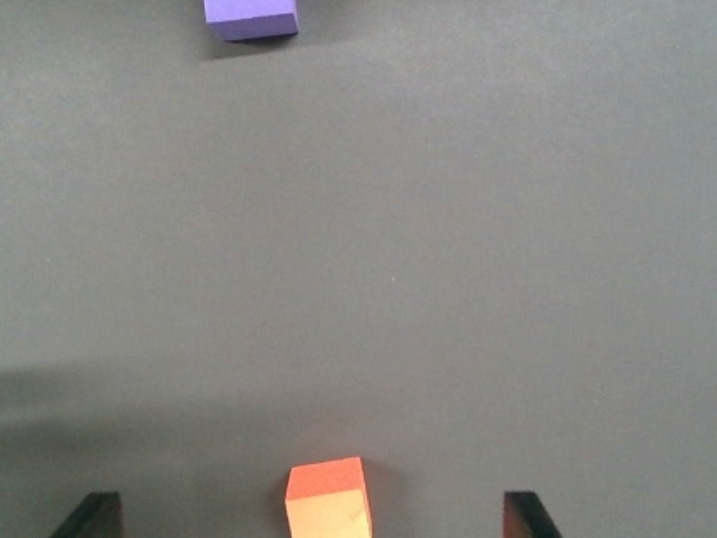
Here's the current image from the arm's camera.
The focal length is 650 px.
Q1. Distance of the point at 412,532 from the lens? Round it.
A1. 56 cm

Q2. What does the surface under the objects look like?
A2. It is a plain, smooth grey surface.

Q3. Please report the distance between the lens and the orange block located at 330,513. Round it.
A3. 50 cm

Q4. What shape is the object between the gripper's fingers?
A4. It is a block with flat sides and straight edges.

Q5. Checking: how far is the point at 17,238 from my camera right now? Round it.
A5. 52 cm

Q6. The point at 327,307 and the orange block located at 330,513: distance? Round it.
A6. 16 cm

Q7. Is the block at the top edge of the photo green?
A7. No, the block at the top edge is purple.

